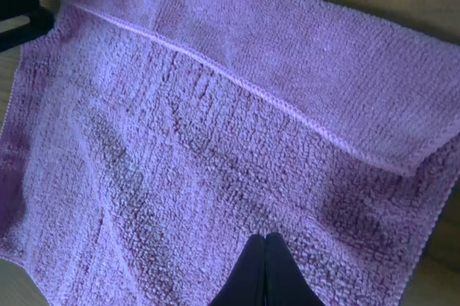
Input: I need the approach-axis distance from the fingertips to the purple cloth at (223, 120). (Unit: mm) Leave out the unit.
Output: 72
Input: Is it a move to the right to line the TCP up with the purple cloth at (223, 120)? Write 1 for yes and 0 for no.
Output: 0
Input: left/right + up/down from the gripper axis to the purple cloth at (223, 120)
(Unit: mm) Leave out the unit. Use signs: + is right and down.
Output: -21, -25
